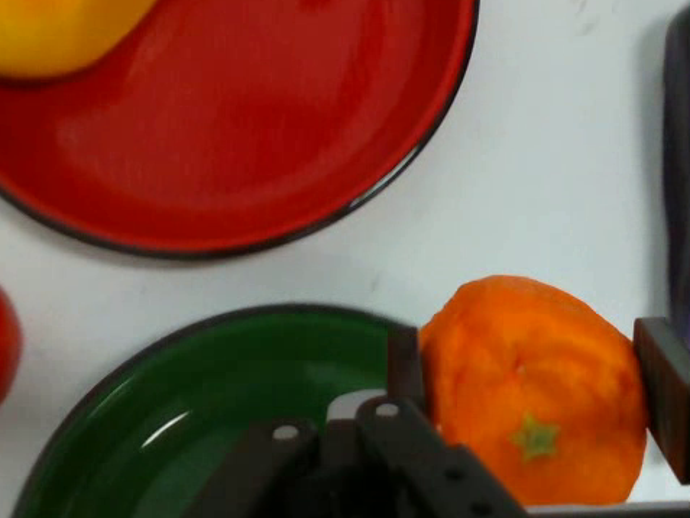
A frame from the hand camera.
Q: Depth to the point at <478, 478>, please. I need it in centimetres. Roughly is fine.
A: 11 centimetres
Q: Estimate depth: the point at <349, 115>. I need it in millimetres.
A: 379 millimetres
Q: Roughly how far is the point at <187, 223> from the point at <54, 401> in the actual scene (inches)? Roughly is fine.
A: 4 inches
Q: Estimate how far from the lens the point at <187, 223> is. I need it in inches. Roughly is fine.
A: 14 inches
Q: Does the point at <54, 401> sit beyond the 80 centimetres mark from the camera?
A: no
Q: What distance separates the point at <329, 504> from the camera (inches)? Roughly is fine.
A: 5 inches
